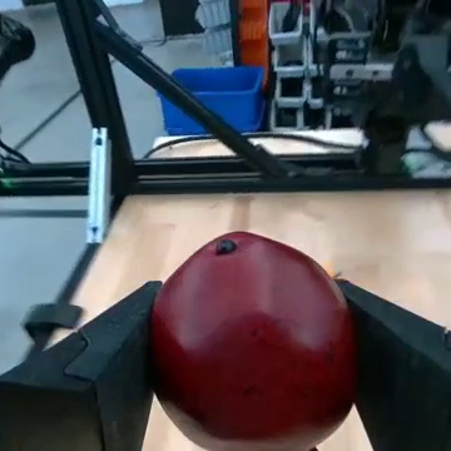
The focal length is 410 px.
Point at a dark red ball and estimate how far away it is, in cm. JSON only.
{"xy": [254, 338], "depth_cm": 7.3}
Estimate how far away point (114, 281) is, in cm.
45.9
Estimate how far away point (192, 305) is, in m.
0.078
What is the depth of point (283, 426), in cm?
7.3
